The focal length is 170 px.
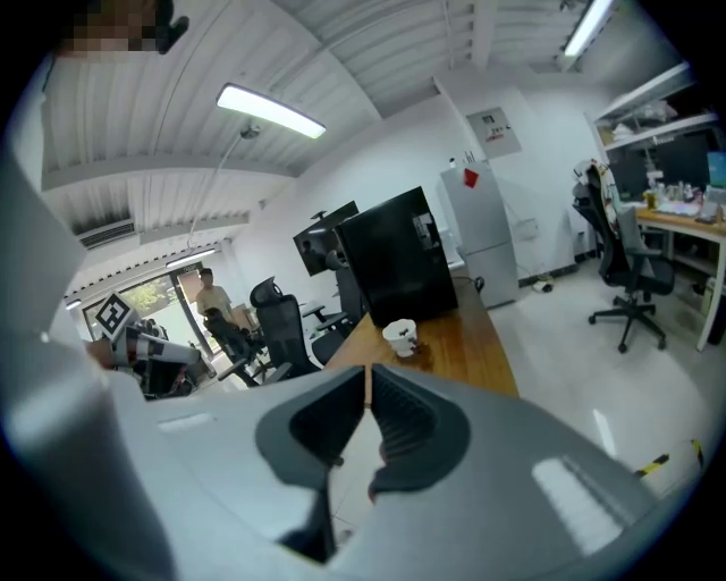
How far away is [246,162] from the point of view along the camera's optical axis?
5.815 feet

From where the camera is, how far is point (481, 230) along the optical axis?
140.3 cm

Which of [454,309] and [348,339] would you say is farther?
[348,339]

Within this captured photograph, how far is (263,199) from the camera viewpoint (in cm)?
303.8

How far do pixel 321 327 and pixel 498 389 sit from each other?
39.16 inches

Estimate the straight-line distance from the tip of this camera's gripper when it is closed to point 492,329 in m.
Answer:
0.52

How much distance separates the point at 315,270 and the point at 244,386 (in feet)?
6.92

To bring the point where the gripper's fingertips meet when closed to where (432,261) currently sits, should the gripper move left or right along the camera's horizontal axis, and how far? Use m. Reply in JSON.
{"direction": "right", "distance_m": 0.241}

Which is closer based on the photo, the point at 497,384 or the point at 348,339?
the point at 497,384

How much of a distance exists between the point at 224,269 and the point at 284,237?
271.8 centimetres

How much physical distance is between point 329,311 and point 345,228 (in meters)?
2.72

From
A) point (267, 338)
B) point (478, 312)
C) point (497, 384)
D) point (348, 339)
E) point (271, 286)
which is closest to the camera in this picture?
point (497, 384)

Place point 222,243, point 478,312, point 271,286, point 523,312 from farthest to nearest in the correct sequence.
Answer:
point 222,243 > point 523,312 > point 271,286 > point 478,312

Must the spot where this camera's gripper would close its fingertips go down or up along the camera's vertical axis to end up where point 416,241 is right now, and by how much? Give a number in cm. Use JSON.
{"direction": "up", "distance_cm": 20.6}

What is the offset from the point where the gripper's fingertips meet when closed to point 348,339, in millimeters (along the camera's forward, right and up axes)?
(645, -72, -197)

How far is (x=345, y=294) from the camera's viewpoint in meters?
1.52

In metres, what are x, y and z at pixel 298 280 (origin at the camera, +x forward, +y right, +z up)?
(3.281, -1.348, 0.084)

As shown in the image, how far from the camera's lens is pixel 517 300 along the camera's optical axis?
4.878 feet

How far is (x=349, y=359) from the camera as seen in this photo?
60.4 cm

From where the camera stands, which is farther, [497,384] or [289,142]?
[289,142]

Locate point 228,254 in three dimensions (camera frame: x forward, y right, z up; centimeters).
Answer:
(408.8, -396.0, 87.2)

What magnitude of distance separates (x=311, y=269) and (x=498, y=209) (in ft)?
8.38

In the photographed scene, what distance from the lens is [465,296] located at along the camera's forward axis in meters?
0.69

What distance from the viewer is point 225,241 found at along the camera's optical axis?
3999 mm

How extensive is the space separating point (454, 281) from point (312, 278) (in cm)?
267.7

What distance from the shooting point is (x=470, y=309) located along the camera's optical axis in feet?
1.95

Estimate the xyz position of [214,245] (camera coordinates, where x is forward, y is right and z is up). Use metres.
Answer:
(3.895, -4.357, 1.135)
